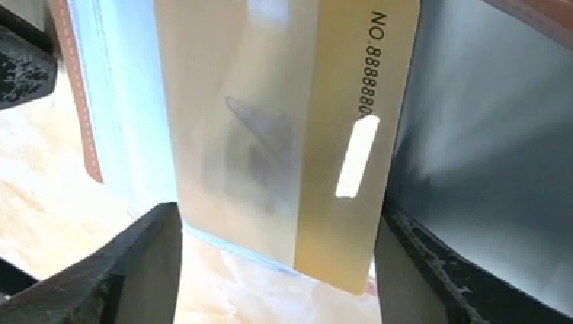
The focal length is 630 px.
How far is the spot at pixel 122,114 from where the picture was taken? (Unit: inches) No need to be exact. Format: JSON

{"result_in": 6}

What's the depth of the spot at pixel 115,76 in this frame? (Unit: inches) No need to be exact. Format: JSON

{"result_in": 6}

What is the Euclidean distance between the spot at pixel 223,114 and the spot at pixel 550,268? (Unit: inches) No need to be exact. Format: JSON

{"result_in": 3}

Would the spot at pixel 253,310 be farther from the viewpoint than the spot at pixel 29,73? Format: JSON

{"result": true}

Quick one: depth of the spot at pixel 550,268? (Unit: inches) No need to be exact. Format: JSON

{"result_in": 5}

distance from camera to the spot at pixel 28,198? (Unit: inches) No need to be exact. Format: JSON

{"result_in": 10}

